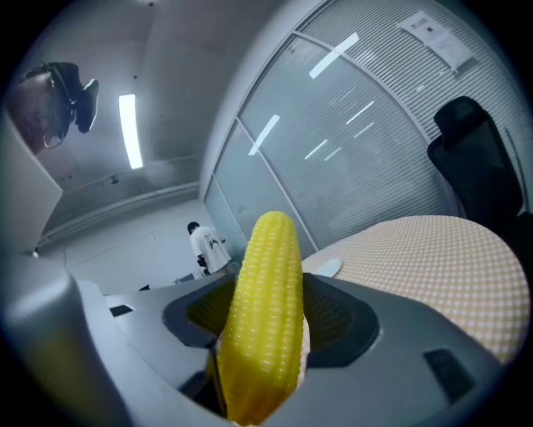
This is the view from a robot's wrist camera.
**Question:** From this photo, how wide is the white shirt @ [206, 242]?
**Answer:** roughly 0.43 m

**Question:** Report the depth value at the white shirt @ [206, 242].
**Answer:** roughly 1.72 m

